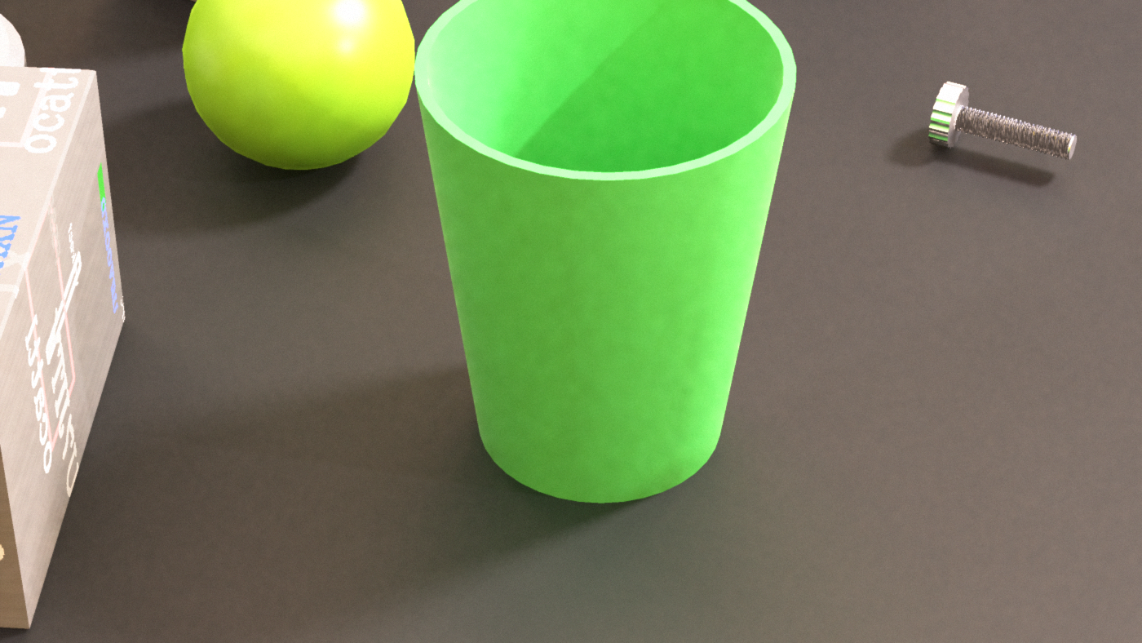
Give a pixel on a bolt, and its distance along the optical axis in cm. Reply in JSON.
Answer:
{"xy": [990, 126], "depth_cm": 85.5}

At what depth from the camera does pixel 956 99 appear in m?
0.85

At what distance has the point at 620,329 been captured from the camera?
2.289ft

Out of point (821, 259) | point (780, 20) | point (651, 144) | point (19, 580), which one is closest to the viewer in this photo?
point (19, 580)

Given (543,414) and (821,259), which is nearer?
(543,414)

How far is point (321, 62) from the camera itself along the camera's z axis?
814 millimetres

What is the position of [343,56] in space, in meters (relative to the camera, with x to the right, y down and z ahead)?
(-0.064, -0.075, 0.816)

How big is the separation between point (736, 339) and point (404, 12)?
0.17 meters

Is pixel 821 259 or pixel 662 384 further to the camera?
pixel 821 259

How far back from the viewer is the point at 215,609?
2.341 feet

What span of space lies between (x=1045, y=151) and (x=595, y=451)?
0.20 meters

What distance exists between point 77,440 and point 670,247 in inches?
6.79

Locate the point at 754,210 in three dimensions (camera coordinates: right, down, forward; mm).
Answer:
(44, -27, 696)

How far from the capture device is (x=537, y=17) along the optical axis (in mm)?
734

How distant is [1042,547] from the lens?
0.73 m

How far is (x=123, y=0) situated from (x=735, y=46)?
275mm

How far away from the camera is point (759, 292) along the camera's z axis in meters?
0.81

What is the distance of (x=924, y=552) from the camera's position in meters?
0.73
